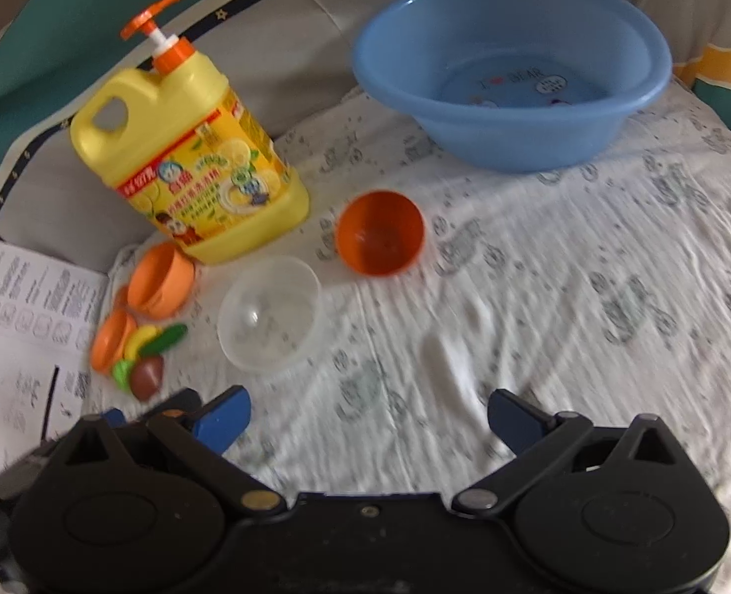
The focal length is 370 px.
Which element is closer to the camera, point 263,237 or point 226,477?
point 226,477

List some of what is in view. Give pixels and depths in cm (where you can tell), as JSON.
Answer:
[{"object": "orange bowl", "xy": [379, 233], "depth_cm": 28.5}, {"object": "clear bowl", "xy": [270, 315]}, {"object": "large blue basin", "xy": [512, 68], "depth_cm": 32.5}]

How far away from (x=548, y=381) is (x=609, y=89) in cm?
29.2

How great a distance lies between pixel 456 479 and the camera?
0.196 meters

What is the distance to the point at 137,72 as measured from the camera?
8.62 inches

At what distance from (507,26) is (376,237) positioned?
29.2 cm

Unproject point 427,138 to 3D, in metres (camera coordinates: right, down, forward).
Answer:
(0.061, -0.158, 0.342)

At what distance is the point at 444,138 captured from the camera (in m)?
0.276

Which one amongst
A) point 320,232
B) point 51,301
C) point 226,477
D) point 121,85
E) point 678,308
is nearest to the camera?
point 226,477

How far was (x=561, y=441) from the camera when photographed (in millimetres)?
71

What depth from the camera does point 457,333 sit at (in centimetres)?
24.0

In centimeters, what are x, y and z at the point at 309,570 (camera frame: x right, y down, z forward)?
(-0.8, 3.8, 4.1)

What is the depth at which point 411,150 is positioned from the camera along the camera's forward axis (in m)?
0.340

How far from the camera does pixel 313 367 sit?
27.2cm

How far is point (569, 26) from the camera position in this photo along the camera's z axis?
0.847 feet

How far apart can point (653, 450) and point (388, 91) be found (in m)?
0.253

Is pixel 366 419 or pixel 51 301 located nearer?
pixel 366 419

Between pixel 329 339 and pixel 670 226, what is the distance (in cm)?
27.7
